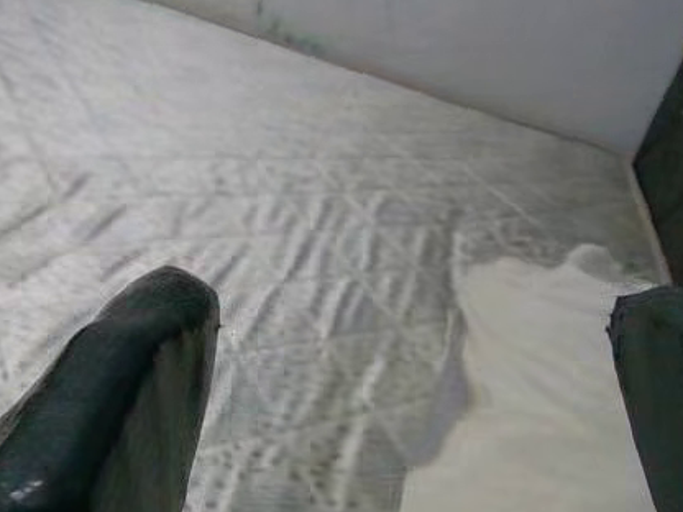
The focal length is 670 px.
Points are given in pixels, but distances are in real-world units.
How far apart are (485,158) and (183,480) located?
1.20 meters

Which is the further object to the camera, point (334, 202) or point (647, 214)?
point (647, 214)

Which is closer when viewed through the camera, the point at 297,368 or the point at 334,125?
the point at 297,368

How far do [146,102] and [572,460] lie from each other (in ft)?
2.94

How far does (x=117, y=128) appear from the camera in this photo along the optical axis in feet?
3.26

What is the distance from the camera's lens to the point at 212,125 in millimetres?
1075

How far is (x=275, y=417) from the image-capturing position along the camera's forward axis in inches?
23.81

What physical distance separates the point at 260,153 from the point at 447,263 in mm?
342

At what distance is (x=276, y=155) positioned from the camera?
104.0cm

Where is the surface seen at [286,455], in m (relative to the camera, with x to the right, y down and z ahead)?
(-0.047, 0.172, 0.573)

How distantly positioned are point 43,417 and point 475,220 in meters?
0.98

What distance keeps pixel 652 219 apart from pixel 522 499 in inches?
34.46

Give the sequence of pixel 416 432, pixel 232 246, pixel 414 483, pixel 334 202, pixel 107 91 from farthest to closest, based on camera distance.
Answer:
1. pixel 107 91
2. pixel 334 202
3. pixel 232 246
4. pixel 416 432
5. pixel 414 483

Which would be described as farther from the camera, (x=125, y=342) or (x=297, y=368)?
(x=297, y=368)

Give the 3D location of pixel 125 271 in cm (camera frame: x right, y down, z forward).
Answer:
(-23.1, 1.7, 72.4)

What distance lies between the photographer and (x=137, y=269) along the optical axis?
731 mm

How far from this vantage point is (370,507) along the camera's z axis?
550mm

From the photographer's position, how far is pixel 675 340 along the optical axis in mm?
82

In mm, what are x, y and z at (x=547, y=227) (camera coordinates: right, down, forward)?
(327, -45, 1052)

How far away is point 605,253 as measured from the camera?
2.206ft

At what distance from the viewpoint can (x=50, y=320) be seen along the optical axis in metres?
0.64

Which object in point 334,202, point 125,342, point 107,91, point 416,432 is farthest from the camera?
point 107,91

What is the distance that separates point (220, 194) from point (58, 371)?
85.2cm
